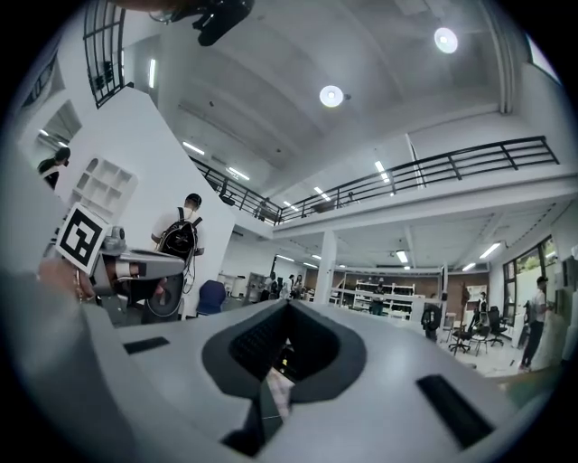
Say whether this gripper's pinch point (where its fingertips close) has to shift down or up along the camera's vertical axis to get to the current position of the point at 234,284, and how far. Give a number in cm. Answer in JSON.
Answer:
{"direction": "down", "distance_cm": 194.3}

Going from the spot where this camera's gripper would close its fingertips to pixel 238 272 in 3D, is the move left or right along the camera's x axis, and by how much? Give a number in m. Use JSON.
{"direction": "left", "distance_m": 2.070}

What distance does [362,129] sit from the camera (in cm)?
335.9

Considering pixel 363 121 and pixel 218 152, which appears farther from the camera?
pixel 218 152

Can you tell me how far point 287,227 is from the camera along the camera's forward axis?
168.03 inches

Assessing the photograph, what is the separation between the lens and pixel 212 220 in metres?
2.328

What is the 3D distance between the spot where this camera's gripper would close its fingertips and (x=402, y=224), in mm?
2741

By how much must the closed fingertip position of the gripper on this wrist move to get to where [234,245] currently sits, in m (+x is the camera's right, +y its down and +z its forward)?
(-2.204, 0.428, 4.995)

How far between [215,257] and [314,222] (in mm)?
2426

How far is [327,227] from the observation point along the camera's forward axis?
3116 mm

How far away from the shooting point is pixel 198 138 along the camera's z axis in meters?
5.427

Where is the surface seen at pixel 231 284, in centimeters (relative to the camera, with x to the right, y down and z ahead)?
(-229.5, 198.3, 487.3)

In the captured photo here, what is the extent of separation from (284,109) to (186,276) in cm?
579.5

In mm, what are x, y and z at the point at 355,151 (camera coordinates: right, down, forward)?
(1878, -2382, 3417)

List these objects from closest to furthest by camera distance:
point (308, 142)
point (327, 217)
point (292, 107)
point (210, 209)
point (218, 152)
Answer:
point (210, 209)
point (327, 217)
point (292, 107)
point (308, 142)
point (218, 152)

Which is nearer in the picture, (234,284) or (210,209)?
(210,209)

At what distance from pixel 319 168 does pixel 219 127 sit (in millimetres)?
4953

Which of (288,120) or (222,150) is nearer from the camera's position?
(288,120)

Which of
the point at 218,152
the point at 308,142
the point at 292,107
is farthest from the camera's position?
the point at 218,152

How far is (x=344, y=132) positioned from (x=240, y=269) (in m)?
6.420

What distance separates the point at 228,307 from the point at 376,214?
4307 millimetres

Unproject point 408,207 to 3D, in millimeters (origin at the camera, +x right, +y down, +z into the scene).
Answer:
(1975, -432, 1854)

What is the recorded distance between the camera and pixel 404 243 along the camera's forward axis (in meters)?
3.153

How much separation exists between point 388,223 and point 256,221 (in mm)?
3771

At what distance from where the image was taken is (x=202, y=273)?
2.078 m

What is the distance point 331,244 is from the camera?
2880 millimetres

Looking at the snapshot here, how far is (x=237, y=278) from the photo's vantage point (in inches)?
196.26
